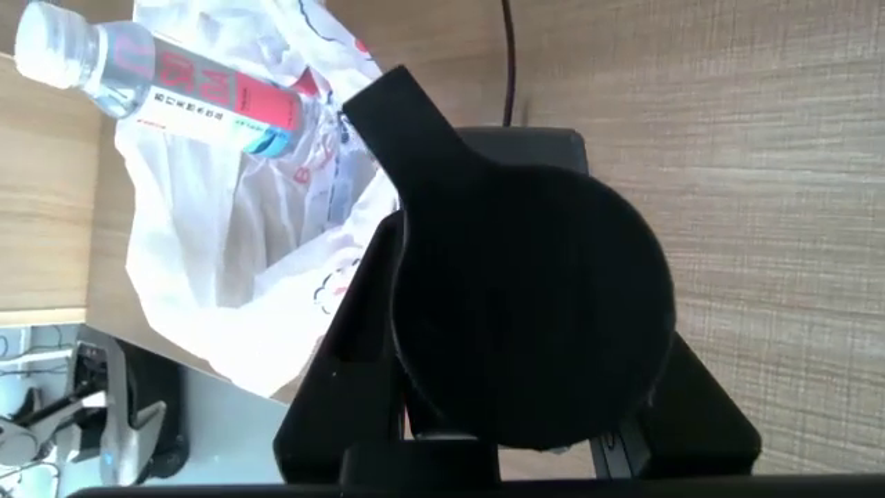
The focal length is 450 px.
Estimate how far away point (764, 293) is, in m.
0.218
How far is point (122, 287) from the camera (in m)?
0.589
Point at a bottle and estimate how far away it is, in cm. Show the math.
Pixel: (155, 85)
Opposite edges: (150, 125), (183, 49)
Size in the image = √((183 - 150)² + (125 - 49)²) = 83 px
Actual size ≈ 5.1 cm
Depth = focal length · actual size / size in the image = 450 · 5.1 / 83 = 27.7 cm
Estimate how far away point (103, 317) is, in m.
0.608
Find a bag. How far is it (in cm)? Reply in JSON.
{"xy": [253, 226], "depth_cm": 43.1}
